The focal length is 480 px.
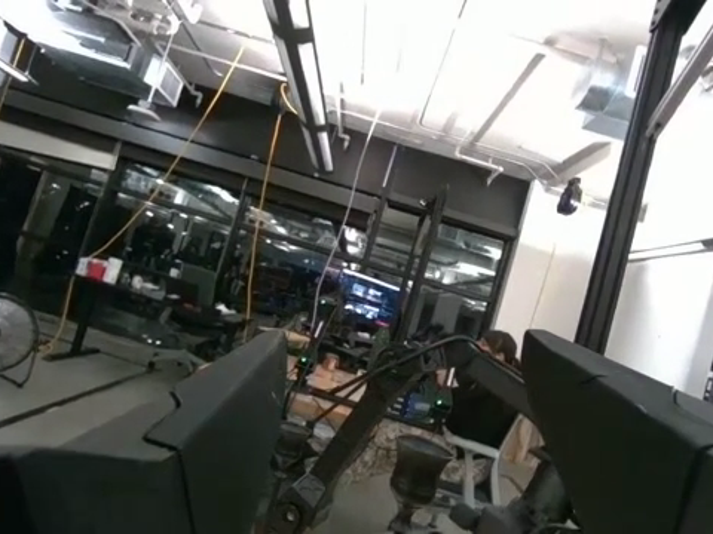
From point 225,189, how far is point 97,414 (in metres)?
1.92

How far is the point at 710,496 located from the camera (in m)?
0.06

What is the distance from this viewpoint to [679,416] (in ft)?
0.21

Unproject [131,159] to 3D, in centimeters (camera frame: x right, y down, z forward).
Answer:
(-191.7, -91.8, 412.5)

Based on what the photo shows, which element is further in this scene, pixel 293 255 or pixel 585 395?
pixel 293 255

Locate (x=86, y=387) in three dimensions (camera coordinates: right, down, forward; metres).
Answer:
(-1.974, 0.887, 3.527)

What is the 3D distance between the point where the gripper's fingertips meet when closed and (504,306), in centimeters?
360.2

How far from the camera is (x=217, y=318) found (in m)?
3.76

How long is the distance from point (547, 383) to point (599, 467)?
0.02m

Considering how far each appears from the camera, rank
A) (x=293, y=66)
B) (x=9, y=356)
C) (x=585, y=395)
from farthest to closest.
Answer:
1. (x=9, y=356)
2. (x=293, y=66)
3. (x=585, y=395)

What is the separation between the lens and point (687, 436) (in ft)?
0.20

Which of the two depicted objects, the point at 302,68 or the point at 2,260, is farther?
the point at 2,260

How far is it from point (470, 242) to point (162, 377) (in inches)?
112.43

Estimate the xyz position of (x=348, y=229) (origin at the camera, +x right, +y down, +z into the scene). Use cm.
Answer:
(-6.2, -29.5, 376.9)

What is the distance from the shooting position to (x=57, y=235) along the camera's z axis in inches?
162.07

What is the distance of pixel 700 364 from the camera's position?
3.06 metres

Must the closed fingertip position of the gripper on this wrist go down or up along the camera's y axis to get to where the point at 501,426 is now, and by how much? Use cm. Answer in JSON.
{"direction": "down", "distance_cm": 68.2}

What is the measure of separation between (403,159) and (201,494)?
3.84 metres

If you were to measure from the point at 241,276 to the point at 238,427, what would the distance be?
3886mm

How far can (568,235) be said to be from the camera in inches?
139.23

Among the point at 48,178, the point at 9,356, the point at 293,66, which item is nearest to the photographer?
the point at 293,66

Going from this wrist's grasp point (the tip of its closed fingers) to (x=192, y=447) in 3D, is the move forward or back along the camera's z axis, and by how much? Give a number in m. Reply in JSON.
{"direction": "back", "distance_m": 0.047}

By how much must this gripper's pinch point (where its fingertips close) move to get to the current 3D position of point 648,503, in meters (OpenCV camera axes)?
(0.029, 0.013, -0.044)

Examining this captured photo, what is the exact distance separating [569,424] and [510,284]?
3641 mm

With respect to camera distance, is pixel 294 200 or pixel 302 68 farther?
pixel 294 200

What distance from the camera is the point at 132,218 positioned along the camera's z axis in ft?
13.29

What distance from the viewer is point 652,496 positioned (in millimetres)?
65
